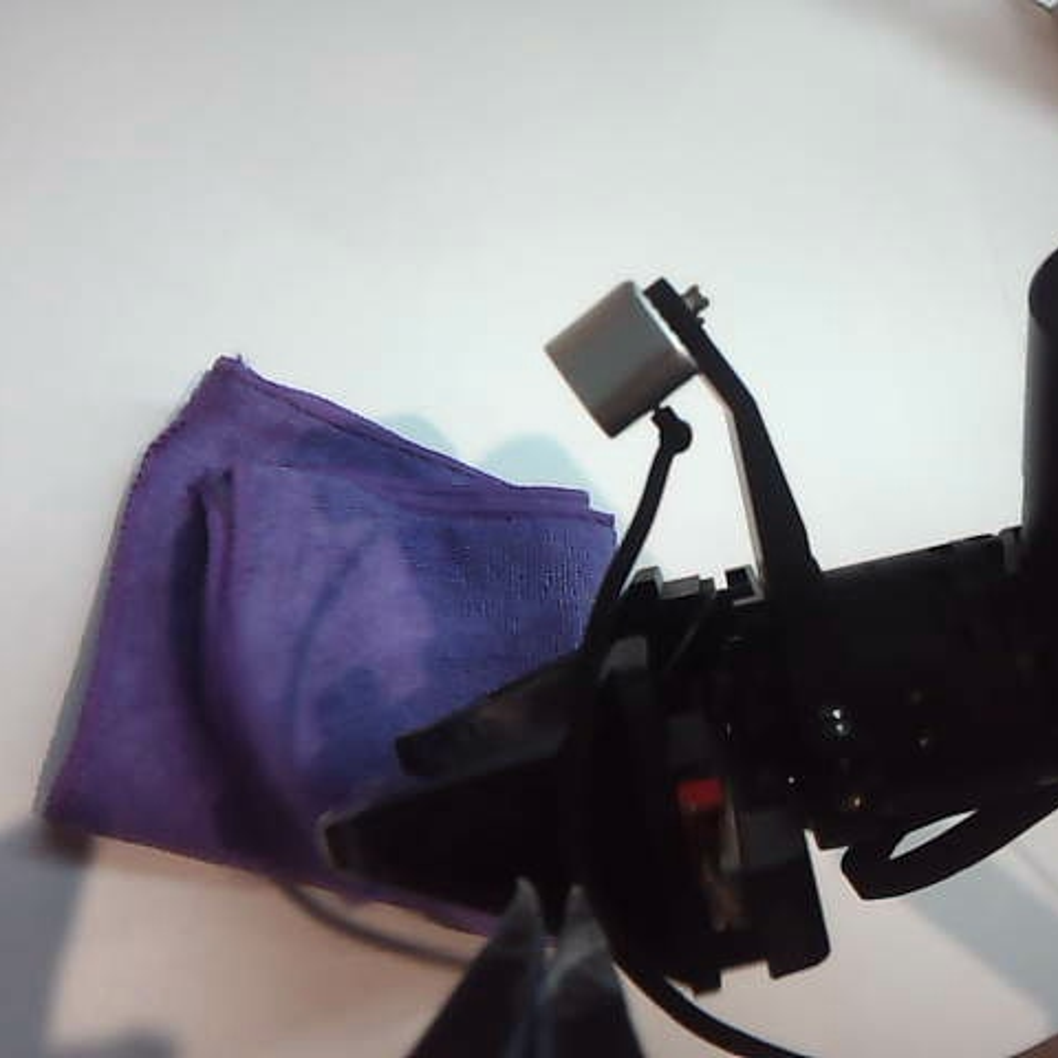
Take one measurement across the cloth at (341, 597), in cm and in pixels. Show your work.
Actual size ≈ 14.1 cm
Opposite edges: (239, 865), (402, 439)
Size in pixels = sqrt((402 - 239)^2 + (865 - 439)^2) = 456 px
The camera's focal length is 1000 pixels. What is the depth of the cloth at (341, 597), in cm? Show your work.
Distance from the camera = focal length * actual size / size in pixels = 1000 * 14.1 / 456 = 30.9 cm
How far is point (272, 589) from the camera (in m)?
0.28
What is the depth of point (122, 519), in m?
0.29
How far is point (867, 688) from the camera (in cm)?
20.4
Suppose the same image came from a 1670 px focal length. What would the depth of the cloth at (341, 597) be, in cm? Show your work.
Distance from the camera = focal length * actual size / size in pixels = 1670 * 14.1 / 456 = 51.6 cm
